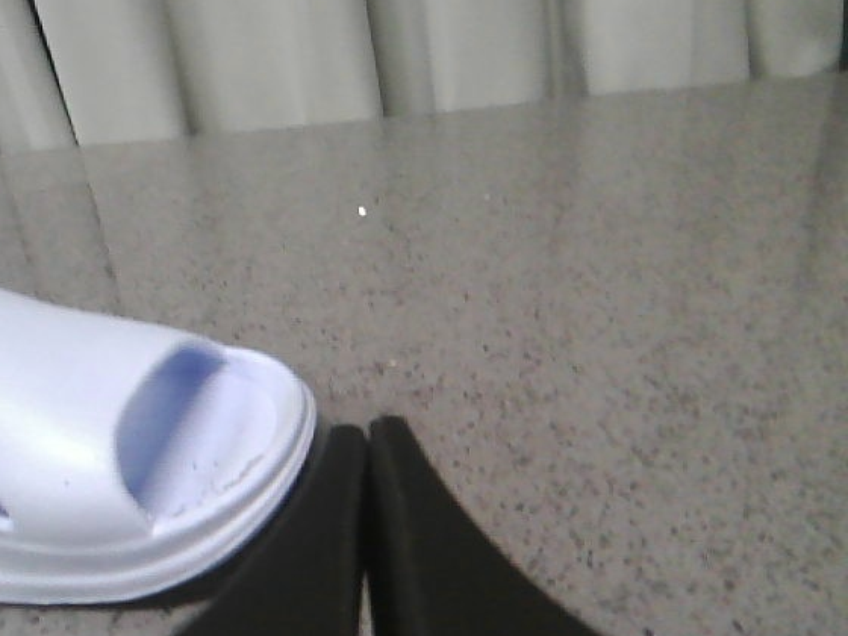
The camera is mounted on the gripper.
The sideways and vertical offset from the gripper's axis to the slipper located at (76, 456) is 8cm to the left and 4cm down.
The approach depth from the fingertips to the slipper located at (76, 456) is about 7cm.
